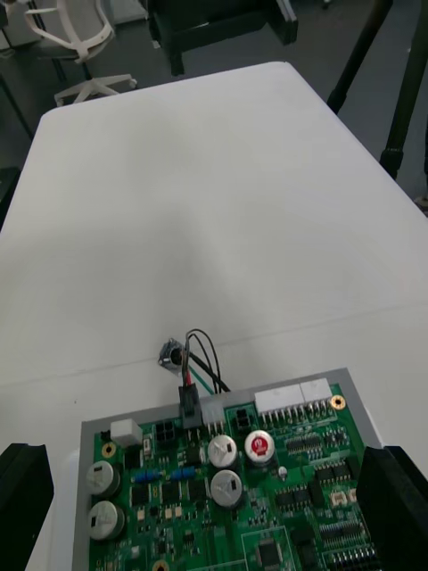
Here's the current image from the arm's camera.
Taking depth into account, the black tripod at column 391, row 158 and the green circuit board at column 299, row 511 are 901mm apart.
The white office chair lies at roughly 2505mm from the camera.
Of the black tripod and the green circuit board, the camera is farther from the black tripod.
